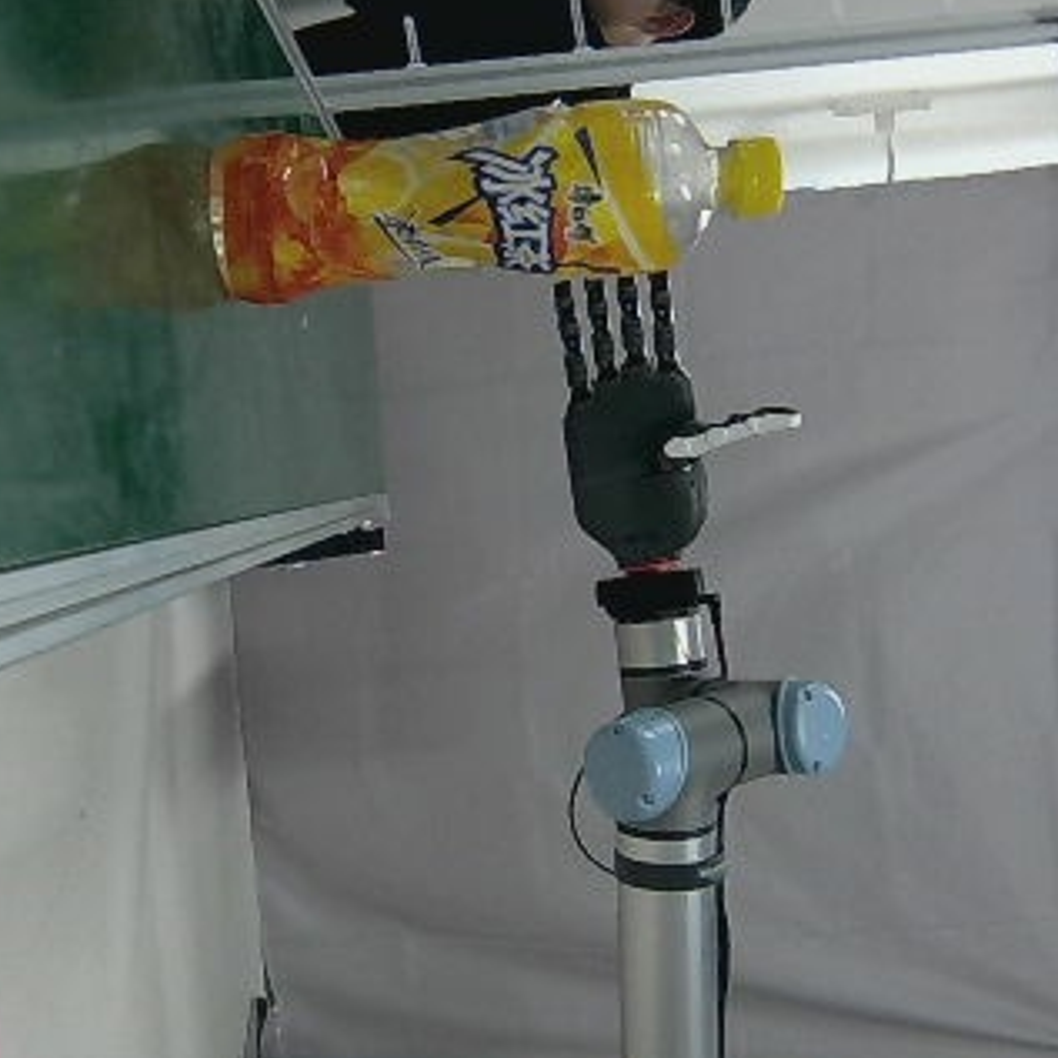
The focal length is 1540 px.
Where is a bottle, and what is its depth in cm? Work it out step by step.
Pixel: (595, 188)
Opposite edges: (491, 123), (503, 269)
Size in the image = √((503 - 491)² + (269 - 123)²) = 146 px
True size ≈ 5.7 cm
Depth = focal length · true size / size in the image = 1540 · 5.7 / 146 = 60.1 cm
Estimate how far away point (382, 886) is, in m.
1.648
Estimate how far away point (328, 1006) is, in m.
1.669
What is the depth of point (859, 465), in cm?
157.3
